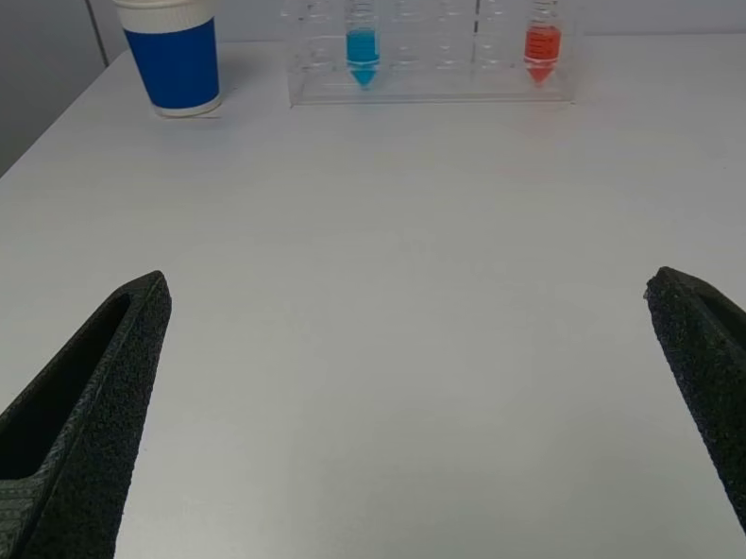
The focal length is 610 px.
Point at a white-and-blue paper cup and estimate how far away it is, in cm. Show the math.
Pixel: (166, 5)
Opposite edges: (132, 50), (216, 44)
Size in pixels = √((216 - 132)² + (50 - 44)²) = 84 px
Actual size ≈ 6.3 cm
Depth = focal length · actual size / size in pixels = 610 · 6.3 / 84 = 45.8 cm
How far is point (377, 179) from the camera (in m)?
0.42
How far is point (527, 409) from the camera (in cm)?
26.6
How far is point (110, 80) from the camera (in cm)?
57.0
